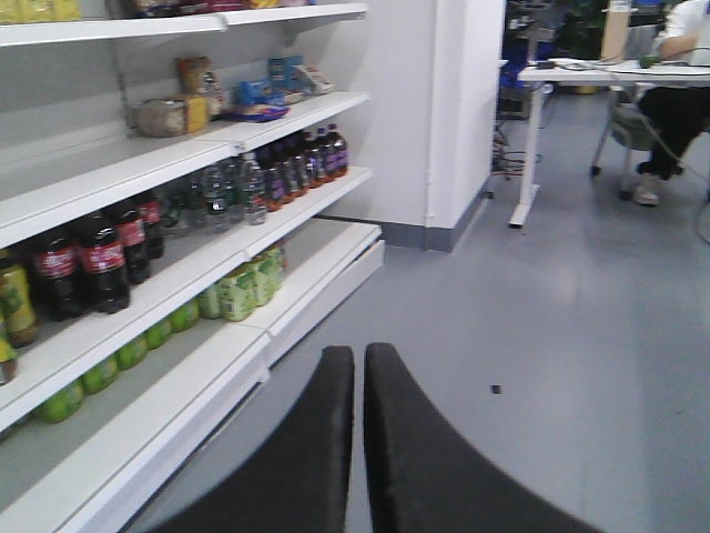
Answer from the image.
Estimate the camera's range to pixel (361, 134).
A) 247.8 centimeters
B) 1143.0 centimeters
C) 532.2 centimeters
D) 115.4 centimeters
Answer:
A
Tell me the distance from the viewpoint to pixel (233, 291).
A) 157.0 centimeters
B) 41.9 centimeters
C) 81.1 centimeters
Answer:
A
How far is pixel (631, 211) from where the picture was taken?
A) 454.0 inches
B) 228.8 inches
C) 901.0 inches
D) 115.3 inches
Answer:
D
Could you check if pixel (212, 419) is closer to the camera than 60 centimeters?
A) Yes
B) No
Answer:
B
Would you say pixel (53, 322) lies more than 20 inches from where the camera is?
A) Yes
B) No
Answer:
A
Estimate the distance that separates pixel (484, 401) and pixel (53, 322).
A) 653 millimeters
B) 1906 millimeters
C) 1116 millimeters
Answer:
C
